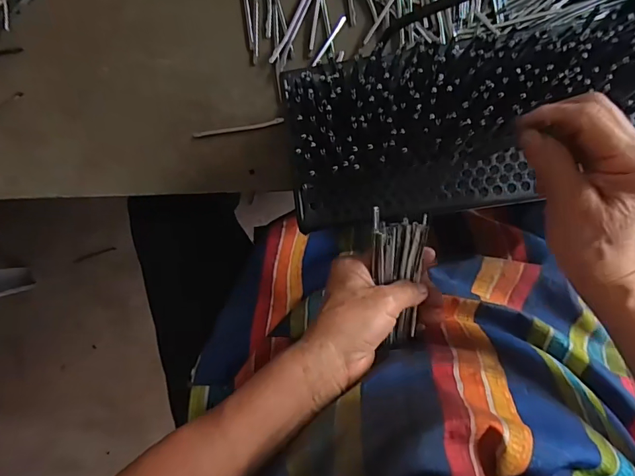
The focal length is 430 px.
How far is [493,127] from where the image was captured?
0.33 metres

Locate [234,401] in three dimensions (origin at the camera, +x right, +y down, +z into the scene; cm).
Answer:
(-5.7, 11.3, 29.7)

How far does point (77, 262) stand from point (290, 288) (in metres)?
0.73

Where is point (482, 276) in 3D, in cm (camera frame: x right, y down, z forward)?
(16.6, 3.8, 43.4)

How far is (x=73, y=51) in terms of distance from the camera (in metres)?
0.48

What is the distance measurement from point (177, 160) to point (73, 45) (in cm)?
17.6

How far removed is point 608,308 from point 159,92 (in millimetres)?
461

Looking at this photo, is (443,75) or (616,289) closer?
(616,289)

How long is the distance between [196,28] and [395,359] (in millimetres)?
407

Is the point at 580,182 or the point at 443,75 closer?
the point at 580,182

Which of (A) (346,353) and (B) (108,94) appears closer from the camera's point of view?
(A) (346,353)

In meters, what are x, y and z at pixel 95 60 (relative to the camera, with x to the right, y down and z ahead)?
(-0.245, -0.196, 0.477)

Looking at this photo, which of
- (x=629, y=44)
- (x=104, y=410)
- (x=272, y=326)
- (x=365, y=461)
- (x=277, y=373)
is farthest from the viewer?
(x=104, y=410)

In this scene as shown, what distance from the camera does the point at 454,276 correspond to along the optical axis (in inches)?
16.93

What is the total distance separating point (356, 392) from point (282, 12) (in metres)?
0.40

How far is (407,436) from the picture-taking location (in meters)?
0.25

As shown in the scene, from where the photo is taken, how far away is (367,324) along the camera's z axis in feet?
1.00

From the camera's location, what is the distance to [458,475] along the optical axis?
24.0 cm

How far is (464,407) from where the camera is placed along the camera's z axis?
26.2 centimetres

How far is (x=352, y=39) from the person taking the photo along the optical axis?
1.517 ft

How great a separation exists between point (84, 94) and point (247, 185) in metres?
0.21

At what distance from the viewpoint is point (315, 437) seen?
0.899 feet

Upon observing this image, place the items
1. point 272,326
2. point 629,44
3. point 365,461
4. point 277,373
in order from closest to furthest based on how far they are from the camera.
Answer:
1. point 365,461
2. point 277,373
3. point 629,44
4. point 272,326
